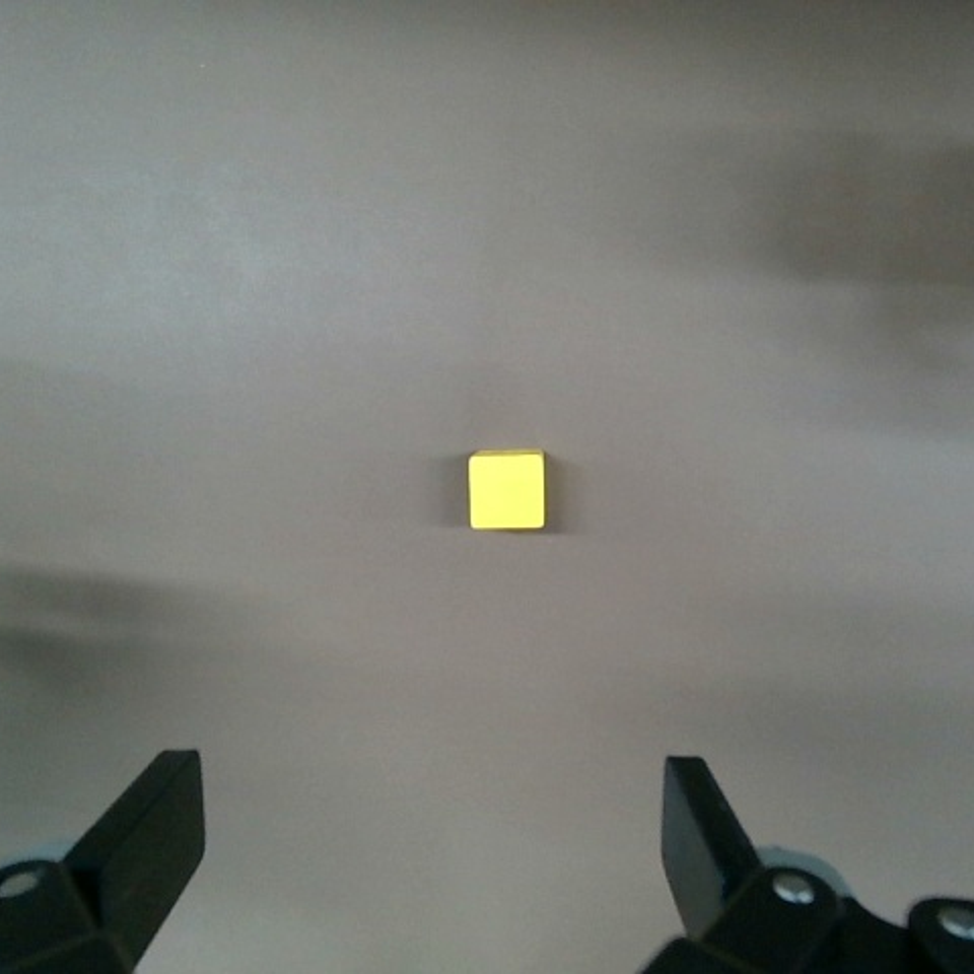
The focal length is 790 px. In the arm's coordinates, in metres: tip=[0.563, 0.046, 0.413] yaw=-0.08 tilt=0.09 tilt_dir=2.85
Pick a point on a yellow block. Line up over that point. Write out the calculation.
Yellow block: at (508, 477)
Spot straight below the gripper: (517, 524)
Error right in the image ~ -0.006 m
Error up in the image ~ 0.032 m
Image right, in the arm's axes = (cos(yaw), sin(yaw)) = (cos(-0.08), sin(-0.08)) = (0.997, -0.080)
Image up, in the arm's axes = (-sin(yaw), cos(yaw)) = (0.080, 0.997)
Move = error right * image right + error up * image up = -0.006 * (0.997, -0.080) + 0.032 * (0.080, 0.997) = (-0.003, 0.032) m
New position = tip + move = (0.563, 0.046) + (-0.003, 0.032) = (0.560, 0.078) m
Distance to move = sqrt((-0.003)**2 + 0.032**2) = 0.032 m
Lined up to begin with (within 0.02 m)? 0.032 >= 0.02, so no
